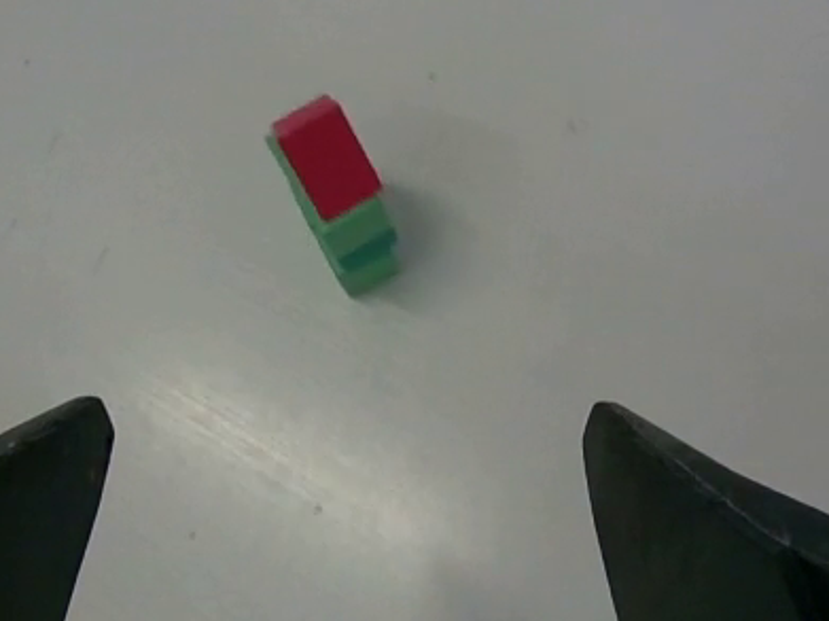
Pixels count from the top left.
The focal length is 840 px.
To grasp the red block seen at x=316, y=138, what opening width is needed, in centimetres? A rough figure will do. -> 3 centimeters
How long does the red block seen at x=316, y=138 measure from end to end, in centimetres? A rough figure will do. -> 5 centimeters
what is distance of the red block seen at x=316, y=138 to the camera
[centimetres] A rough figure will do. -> 35 centimeters
